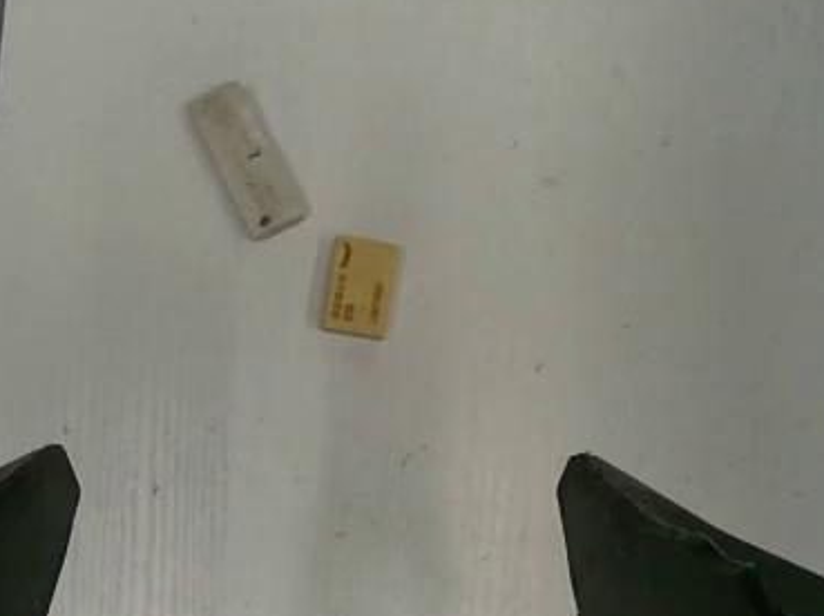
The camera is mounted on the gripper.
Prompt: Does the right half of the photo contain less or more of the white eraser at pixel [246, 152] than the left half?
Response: less

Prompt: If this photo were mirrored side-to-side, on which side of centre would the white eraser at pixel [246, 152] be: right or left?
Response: right

